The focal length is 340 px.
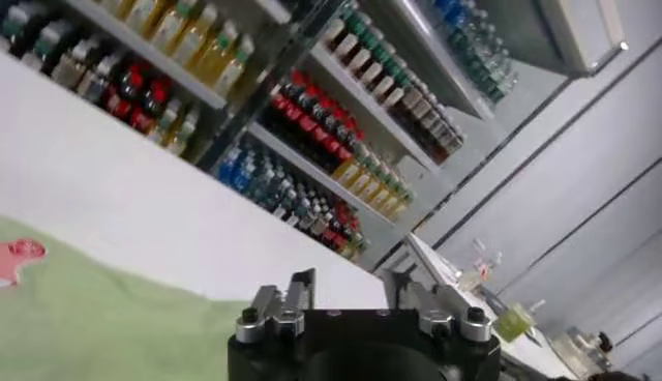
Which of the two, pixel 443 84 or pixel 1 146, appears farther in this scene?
pixel 443 84

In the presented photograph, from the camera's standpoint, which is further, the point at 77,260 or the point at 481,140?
the point at 481,140

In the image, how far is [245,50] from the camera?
1134 mm

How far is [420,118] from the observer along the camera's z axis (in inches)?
58.69

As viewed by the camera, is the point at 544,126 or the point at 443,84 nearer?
the point at 443,84

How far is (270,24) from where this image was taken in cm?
130.6

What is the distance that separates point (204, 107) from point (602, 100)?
120.04 inches

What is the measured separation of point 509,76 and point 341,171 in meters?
0.92

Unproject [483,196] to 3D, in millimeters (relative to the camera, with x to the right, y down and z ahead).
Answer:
(1271, 0, 2837)

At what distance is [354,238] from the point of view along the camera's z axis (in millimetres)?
1644

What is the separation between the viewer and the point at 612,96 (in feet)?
8.93

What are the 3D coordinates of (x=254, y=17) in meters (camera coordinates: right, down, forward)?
(-0.299, -0.701, 1.332)

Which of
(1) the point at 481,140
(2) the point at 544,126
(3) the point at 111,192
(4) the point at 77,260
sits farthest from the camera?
(2) the point at 544,126

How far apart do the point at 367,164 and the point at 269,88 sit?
1.883 ft

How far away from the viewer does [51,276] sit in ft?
0.82

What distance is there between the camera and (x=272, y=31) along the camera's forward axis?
1156 millimetres

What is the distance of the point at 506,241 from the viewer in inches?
124.74

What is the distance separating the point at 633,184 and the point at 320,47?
362.3 cm

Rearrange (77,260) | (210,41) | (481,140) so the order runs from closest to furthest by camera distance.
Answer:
(77,260) < (210,41) < (481,140)

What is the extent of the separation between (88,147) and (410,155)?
170.1cm

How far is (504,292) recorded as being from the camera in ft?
11.66

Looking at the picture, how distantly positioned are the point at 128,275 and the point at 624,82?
11.746ft

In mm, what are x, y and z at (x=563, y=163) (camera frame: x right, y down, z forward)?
(2015, -287, 2939)
